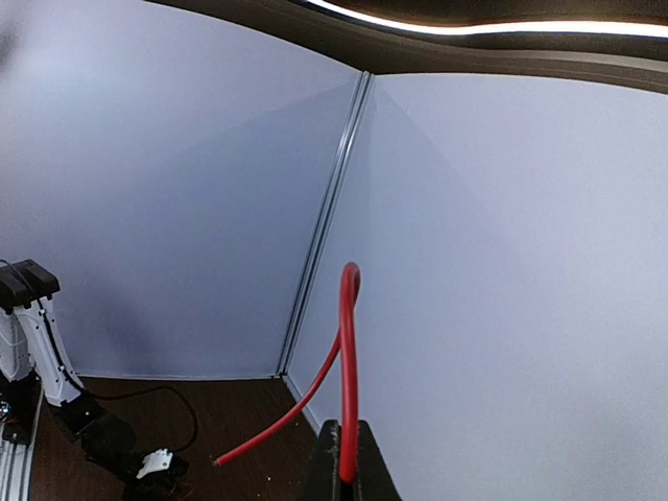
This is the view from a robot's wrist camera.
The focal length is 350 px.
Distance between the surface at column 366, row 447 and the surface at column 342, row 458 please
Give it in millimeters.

8

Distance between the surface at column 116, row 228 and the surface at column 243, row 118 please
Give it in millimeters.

409

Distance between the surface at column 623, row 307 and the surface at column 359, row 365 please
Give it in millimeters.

581

